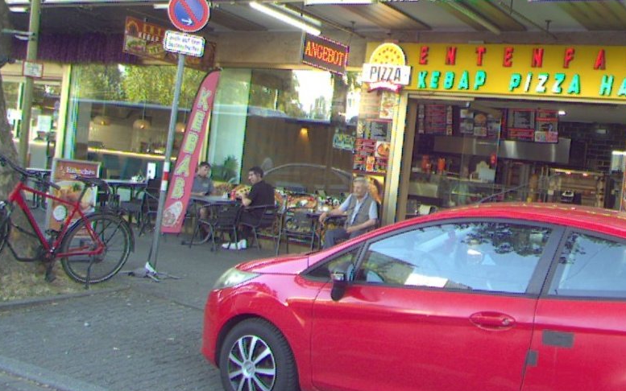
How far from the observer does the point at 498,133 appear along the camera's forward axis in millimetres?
13811

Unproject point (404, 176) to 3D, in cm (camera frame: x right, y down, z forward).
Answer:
(132, -26, 1133)

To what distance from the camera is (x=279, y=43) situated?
12672 mm

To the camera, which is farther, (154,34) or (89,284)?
(154,34)

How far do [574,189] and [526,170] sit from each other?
1.09m

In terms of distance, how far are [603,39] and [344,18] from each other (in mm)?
3581

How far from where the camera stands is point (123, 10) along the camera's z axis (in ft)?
42.8

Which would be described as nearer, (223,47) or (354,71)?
(354,71)

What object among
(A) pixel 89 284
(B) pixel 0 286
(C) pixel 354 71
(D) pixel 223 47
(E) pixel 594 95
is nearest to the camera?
(B) pixel 0 286

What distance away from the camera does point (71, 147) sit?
51.9 feet

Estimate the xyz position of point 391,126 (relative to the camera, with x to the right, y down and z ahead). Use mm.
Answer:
(1135, -953, 11354)

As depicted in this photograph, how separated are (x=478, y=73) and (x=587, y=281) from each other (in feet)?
20.5

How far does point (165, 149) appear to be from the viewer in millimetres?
20374

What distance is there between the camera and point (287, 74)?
551 inches

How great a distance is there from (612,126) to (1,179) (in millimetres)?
11466

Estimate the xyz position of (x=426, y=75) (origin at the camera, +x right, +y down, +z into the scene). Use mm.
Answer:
(1588, -1607, 10934)

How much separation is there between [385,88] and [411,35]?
80cm

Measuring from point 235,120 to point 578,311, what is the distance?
33.9 ft

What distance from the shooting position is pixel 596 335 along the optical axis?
3.76 metres

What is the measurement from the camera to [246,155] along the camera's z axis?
534 inches

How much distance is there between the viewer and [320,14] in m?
11.1

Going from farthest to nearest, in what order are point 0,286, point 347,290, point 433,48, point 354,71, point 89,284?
1. point 354,71
2. point 433,48
3. point 89,284
4. point 0,286
5. point 347,290

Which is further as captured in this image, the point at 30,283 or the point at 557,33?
the point at 557,33
